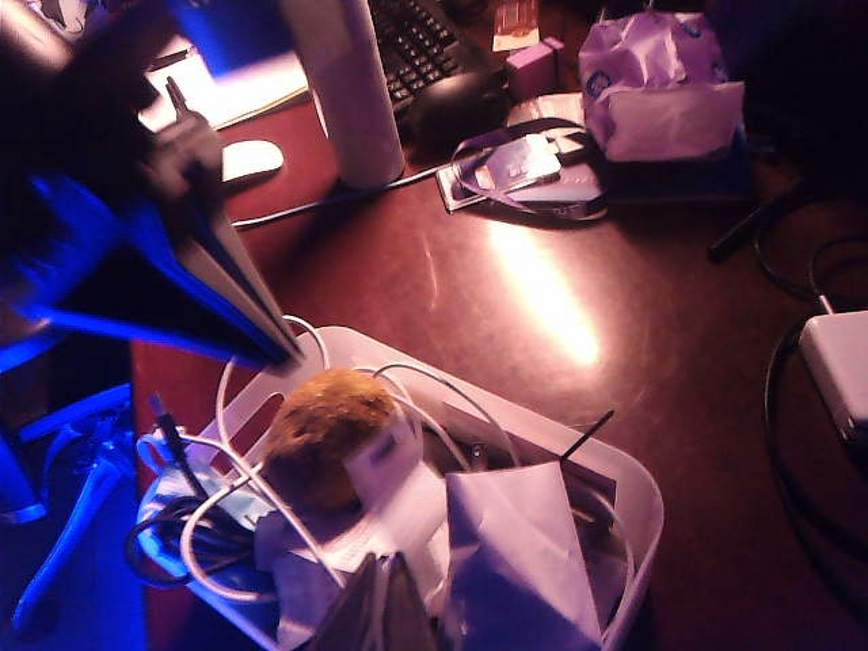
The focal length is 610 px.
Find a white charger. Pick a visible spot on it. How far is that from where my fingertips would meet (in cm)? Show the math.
Where the fingertips would meet: at (384, 563), depth ≈ 9.6 cm
White charger: at (833, 342), depth ≈ 36.8 cm
Ahead = object depth - fingertip depth = 36.8 - 9.6 = 27.2 cm
Right of the fingertips ≈ 24.1 cm
Down from the fingertips ≈ -2.6 cm
Distance = sqrt(ahead^2 + right^2 + down^2) = sqrt(27.2^2 + 24.1^2 + (-2.6)^2) = 36.4 cm
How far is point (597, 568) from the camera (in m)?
0.304
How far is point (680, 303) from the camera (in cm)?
44.3
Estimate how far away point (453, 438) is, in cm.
35.5
